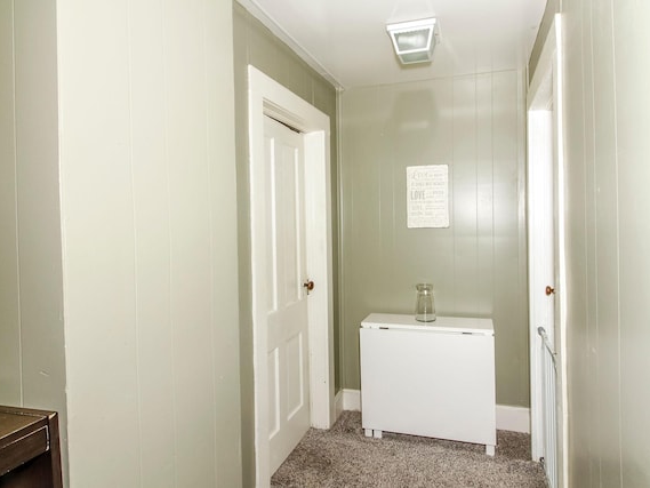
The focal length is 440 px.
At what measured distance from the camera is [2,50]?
105 centimetres

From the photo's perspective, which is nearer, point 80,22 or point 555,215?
point 80,22

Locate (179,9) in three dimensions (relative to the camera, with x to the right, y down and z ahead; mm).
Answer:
(-453, -732, 1361)

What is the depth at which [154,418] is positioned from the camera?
123cm

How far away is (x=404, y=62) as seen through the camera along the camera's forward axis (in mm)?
2365

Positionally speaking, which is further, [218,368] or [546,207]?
[546,207]

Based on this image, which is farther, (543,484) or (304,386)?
(304,386)

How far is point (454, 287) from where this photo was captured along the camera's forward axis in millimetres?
2905

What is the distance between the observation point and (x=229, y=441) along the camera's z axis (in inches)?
62.4

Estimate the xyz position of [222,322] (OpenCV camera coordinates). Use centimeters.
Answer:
(-37, 28, 155)

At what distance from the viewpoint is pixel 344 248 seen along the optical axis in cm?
317

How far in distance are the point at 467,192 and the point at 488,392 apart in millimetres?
1243

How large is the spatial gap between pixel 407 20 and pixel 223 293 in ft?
5.04

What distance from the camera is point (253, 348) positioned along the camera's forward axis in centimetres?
203

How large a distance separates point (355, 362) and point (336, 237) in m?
0.94

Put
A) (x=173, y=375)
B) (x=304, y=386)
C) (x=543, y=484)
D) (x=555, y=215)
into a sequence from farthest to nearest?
1. (x=304, y=386)
2. (x=543, y=484)
3. (x=555, y=215)
4. (x=173, y=375)

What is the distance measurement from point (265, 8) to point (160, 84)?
3.16 ft

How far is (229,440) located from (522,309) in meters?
2.03

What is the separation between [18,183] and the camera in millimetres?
1025

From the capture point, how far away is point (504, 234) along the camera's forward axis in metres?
2.79

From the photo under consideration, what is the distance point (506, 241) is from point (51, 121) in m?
2.55

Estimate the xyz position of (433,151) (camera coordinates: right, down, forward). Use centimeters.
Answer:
(73, -62, 293)

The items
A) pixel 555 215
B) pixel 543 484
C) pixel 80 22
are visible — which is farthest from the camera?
pixel 543 484
